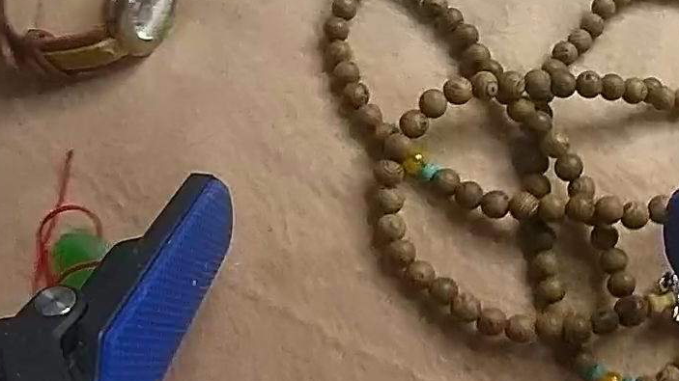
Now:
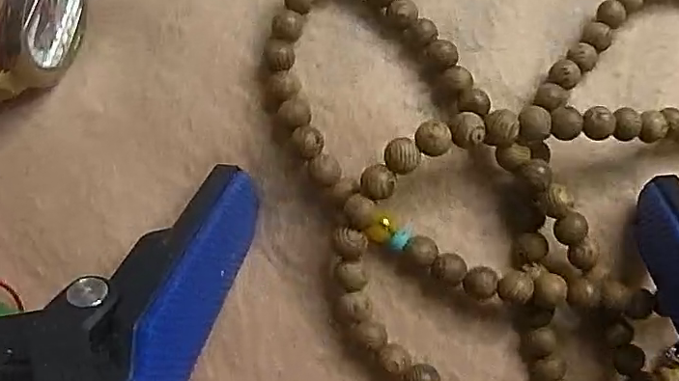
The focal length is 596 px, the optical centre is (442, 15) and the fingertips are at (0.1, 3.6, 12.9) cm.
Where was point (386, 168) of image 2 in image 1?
[419, 112]
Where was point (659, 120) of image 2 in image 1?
[639, 85]
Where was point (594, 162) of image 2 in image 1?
[591, 123]
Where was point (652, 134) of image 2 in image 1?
[633, 95]
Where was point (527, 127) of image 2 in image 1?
[531, 85]
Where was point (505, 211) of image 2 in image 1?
[516, 157]
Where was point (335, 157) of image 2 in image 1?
[379, 107]
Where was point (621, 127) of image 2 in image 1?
[607, 89]
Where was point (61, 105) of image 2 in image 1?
[153, 70]
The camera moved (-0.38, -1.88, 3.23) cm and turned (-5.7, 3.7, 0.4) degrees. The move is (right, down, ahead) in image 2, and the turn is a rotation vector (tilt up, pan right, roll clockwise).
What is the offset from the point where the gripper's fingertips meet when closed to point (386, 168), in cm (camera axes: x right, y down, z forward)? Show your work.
Same point in image 1: (419, 112)
Lens distortion: small
With the camera's turn undone = (419, 112) rotated by (5.7, -3.7, -0.4) degrees = (381, 52)
Disparity in y = 52 - 168 = -116 px
Pixels from centre = 52 - 15 = 37 px
Depth = (focal length · move down - pixels from centre · move ahead) / disparity = (596 · (-1.88) - 37 · 3.23) / (-116) = (-1120.48 - 119.51) / (-116) = -1239.99 / (-116) = 10.7 cm
Right of the camera = (x - centre x) · depth / focal length = (386 - 442) · 10.7 / 596 = -1.0 cm
Down from the camera = (y - centre y) · depth / focal length = (168 - 15) · 10.7 / 596 = 2.7 cm
Offset = (right, down, depth) - fingertips = (-1.0, 2.7, 10.7) - (0.1, 3.6, 12.9) = (-1.1, -0.9, -2.2) cm
Between the fingers? maybe
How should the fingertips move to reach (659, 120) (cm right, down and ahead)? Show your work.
Same point in image 1: (639, 85)
Lens distortion: significant, but it mostly cancels in the depth
With the camera's turn undone = (639, 85) rotated by (5.7, -3.7, -0.4) degrees = (596, 23)
Disparity in y = 23 - 120 = -97 px
Pixels from centre = 23 - 15 = 8 px
Depth = (focal length · move down - pixels from centre · move ahead) / disparity = (596 · (-1.88) - 8 · 3.23) / (-97) = (-1120.48 - 25.84) / (-97) = -1146.32 / (-97) = 11.8 cm
Right of the camera ≈ 4.6 cm
Down from the camera ≈ 2.2 cm
Offset = (right, down, depth) - fingertips = (4.6, 2.2, 11.8) - (0.1, 3.6, 12.9) = (4.5, -1.4, -1.1) cm
Between the fingers? maybe
